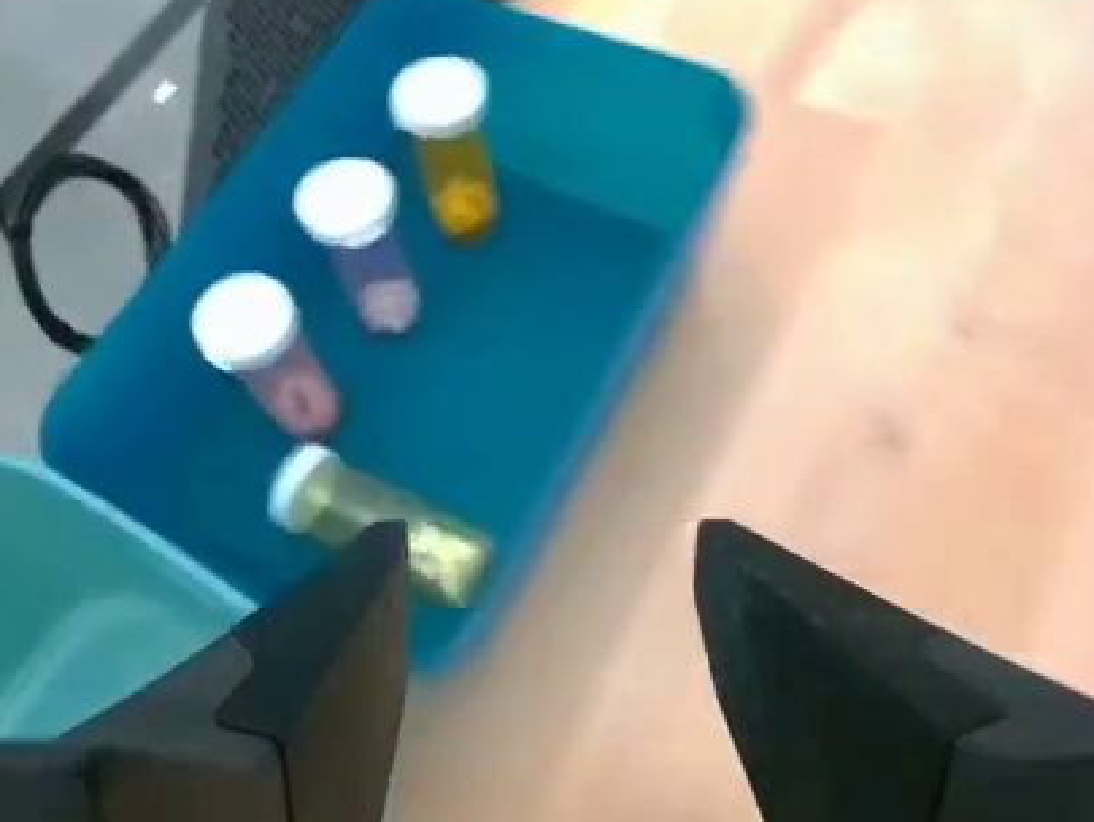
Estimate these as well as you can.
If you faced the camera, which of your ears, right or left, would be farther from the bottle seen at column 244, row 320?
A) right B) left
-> B
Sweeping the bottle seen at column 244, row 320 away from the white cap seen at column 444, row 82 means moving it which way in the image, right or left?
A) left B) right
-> A
